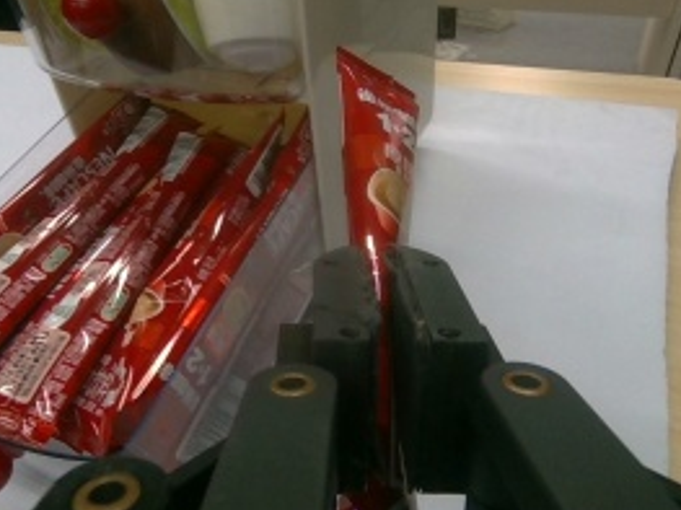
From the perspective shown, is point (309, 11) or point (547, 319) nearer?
point (309, 11)

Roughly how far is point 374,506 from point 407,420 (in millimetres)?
15

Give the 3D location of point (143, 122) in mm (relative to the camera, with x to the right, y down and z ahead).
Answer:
(-91, -61, 257)

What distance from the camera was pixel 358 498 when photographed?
0.280ft

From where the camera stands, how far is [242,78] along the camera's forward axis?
193 mm

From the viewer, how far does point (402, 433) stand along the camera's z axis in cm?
8.5

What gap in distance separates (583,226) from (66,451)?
9.94 inches

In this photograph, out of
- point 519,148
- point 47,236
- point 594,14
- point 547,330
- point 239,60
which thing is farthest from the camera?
point 594,14

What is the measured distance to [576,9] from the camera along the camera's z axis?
140.8 cm

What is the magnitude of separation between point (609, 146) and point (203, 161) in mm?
248

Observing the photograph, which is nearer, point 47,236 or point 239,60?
point 239,60

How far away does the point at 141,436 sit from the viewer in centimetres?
14.5

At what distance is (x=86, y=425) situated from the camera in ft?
0.57

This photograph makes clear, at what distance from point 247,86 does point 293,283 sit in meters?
0.07

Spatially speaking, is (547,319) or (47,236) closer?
(47,236)

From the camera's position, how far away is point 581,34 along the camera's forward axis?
6.492 feet

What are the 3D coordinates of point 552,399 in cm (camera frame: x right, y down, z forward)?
(2.6, 1.8, 6.9)

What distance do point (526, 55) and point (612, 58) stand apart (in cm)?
26.2

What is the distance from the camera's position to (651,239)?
280mm

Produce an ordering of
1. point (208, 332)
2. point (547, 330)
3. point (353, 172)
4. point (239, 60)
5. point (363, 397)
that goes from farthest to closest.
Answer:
point (547, 330), point (239, 60), point (208, 332), point (353, 172), point (363, 397)

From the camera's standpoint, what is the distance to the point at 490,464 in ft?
0.24

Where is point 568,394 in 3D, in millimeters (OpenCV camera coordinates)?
(28, 17, 70)
